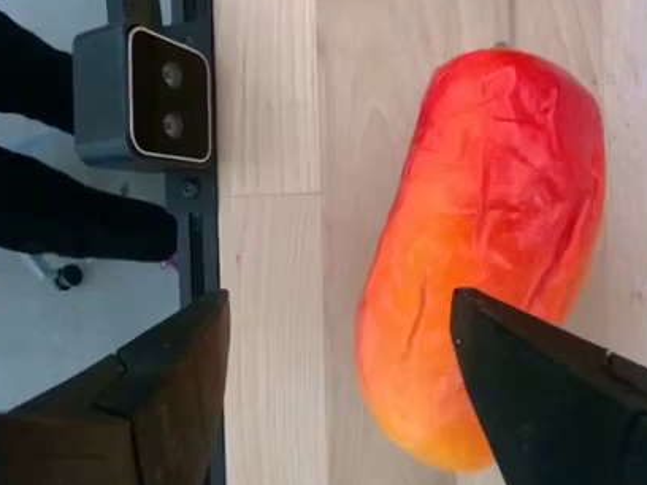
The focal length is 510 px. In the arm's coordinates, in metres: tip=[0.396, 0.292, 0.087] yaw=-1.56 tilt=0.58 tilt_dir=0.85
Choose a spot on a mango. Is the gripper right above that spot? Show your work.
Mango: pixel (486, 251)
Where the gripper would land: (380, 297)
Offset right in the picture ≈ 0.026 m
Offset up in the picture ≈ 0.013 m
Picture right, in the arm's axes = (cos(yaw), sin(yaw)) = (cos(-1.56), sin(-1.56)) = (0.011, -1.000)
Picture up, in the arm's axes = (-sin(yaw), cos(yaw)) = (1.000, 0.011)
Move = offset right × picture right + offset up × picture up = 0.026 × (0.011, -1.000) + 0.013 × (1.000, 0.011) = (0.013, -0.026) m
Target = tip + move = (0.396, 0.292) + (0.013, -0.026) = (0.409, 0.266) m
Distance to move = √(0.013² + (-0.026)²) = 0.029 m
Lined up (within 0.02 m)? 0.029 ≥ 0.02, so no
